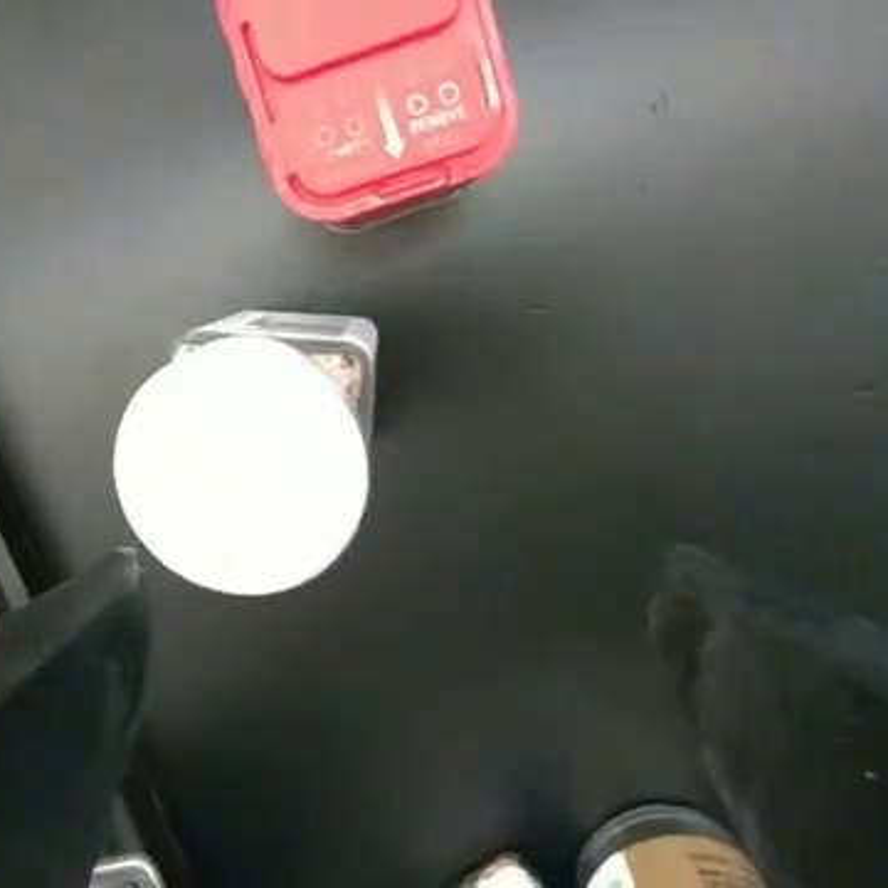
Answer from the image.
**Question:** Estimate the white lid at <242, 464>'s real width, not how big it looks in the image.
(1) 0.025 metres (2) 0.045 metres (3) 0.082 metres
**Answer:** 2

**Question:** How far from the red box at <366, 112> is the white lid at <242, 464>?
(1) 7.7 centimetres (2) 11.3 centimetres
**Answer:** 1

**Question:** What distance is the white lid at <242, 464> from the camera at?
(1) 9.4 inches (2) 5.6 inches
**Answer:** 2

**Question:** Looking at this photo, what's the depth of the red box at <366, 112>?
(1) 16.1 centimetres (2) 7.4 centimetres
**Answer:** 1

